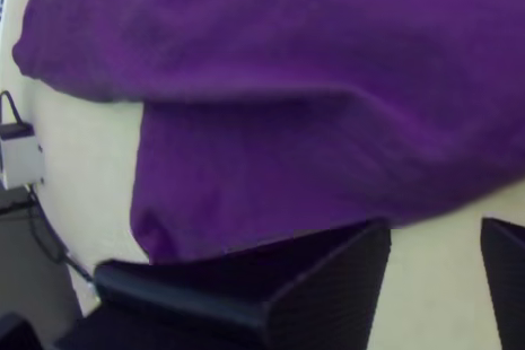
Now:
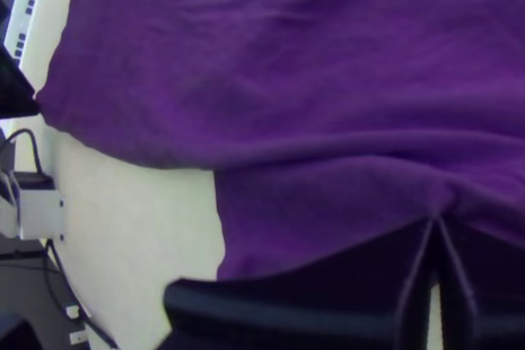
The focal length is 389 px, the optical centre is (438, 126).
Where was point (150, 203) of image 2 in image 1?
[106, 138]
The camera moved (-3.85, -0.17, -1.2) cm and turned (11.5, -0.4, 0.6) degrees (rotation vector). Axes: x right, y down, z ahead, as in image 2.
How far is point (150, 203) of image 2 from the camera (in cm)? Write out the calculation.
In image 1: (106, 138)
Lens distortion: too large to triangulate
Estimated depth ≈ 21.2 cm
